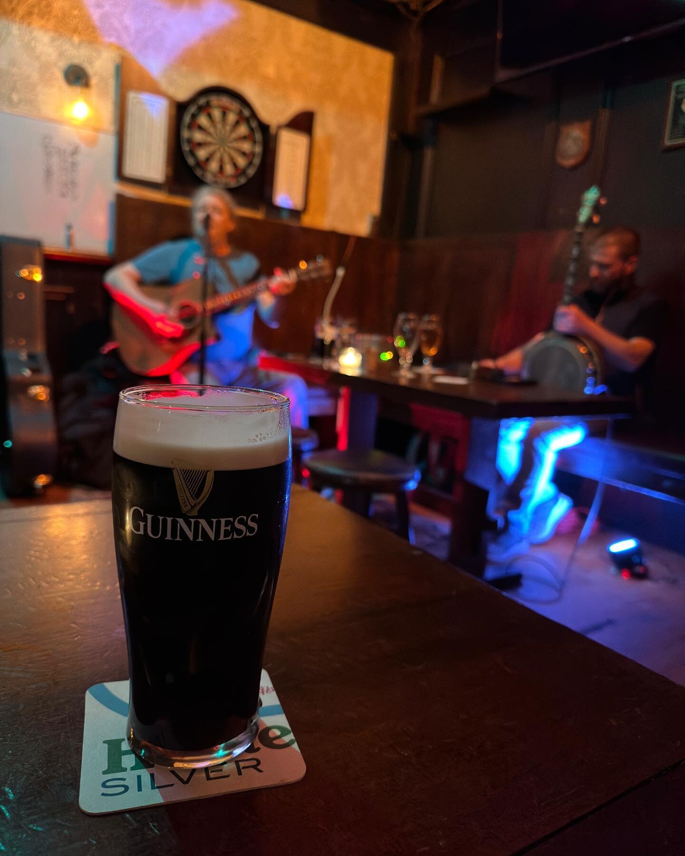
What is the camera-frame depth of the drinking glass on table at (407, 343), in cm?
207.4
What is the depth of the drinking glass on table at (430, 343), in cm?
200.6
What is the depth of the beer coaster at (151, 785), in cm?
32.5
